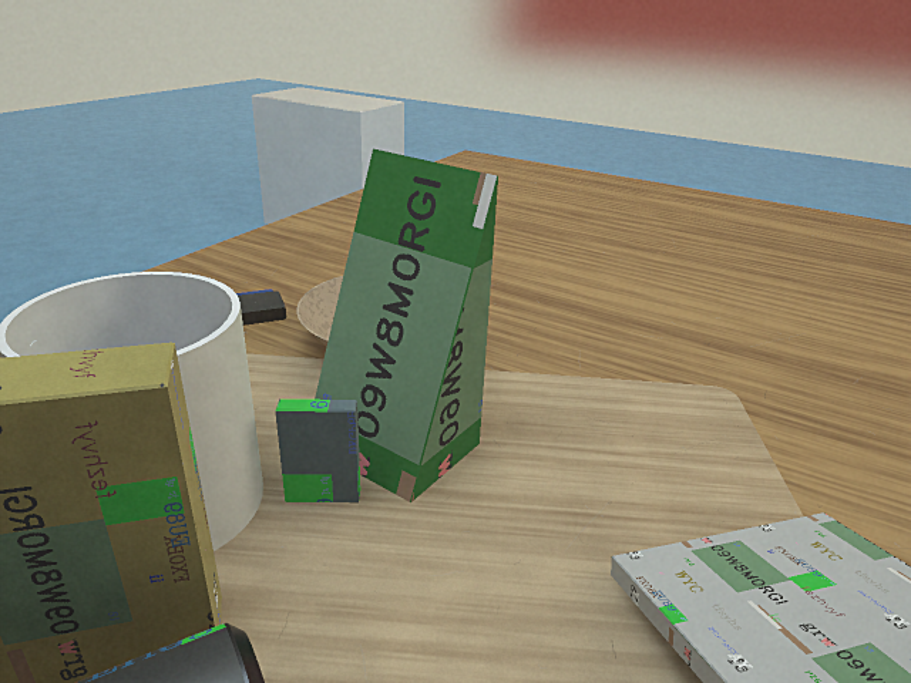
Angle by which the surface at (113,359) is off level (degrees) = 0
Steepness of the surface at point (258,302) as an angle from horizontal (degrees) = 0
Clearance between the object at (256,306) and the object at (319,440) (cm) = 18.1
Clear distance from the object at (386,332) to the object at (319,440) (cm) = 0.8
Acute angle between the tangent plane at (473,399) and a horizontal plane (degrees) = 90
